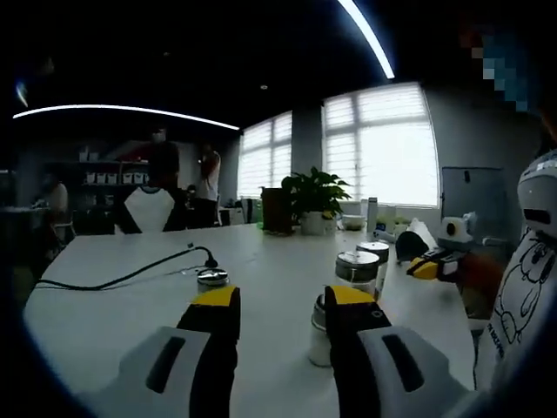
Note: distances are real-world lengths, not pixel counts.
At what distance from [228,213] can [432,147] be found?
3394 millimetres

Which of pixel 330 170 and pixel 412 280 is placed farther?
pixel 330 170

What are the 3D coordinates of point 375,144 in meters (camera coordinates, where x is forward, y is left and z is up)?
(2.234, -1.269, 0.883)

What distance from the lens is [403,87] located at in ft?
5.921

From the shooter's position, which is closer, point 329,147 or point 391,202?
point 391,202

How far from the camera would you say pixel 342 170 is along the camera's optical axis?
2.623 m

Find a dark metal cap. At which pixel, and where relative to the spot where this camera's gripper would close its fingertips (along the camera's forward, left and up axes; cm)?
(319, 316), offset (2.8, -3.6, -5.5)

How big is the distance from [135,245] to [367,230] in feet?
4.189

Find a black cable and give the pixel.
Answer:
(122,277)

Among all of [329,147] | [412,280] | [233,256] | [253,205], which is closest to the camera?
[412,280]

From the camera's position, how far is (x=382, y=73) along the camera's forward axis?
195.4cm

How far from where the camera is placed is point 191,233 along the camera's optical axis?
0.873 meters

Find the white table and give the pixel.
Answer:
[122,306]

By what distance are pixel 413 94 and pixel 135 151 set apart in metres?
5.966

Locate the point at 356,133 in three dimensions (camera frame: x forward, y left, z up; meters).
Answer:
(2.423, -1.063, 1.093)

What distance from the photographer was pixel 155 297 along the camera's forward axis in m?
0.253

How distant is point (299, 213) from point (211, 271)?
805 millimetres

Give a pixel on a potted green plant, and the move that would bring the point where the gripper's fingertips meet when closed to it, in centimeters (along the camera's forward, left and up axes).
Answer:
(318, 197), offset (85.5, -18.2, 10.5)

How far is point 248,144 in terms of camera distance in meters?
4.184

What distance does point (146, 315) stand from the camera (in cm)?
19.3

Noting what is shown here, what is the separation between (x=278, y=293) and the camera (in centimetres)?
34.3
